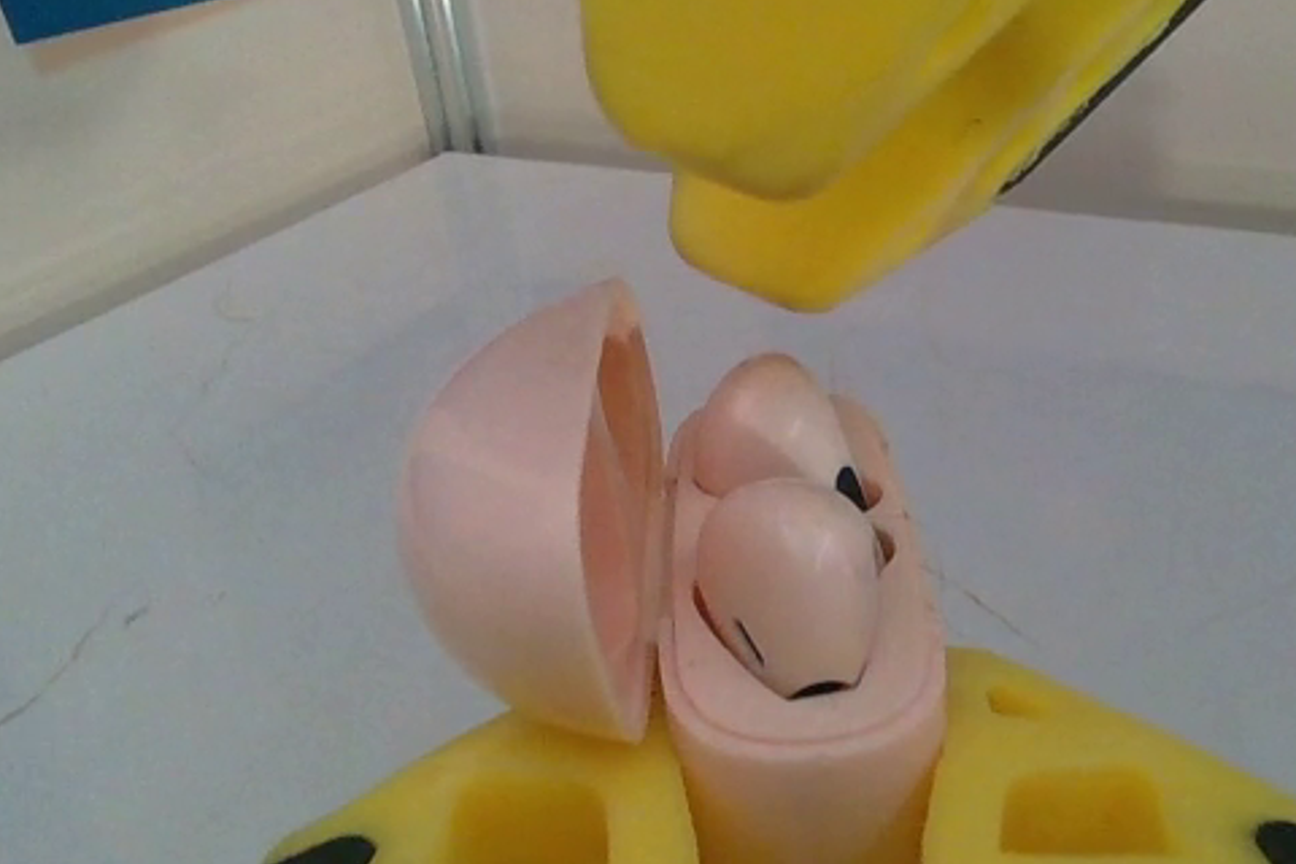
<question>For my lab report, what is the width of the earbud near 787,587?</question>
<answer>1.3 centimeters</answer>
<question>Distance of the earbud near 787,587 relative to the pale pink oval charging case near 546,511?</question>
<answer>1.7 centimeters</answer>
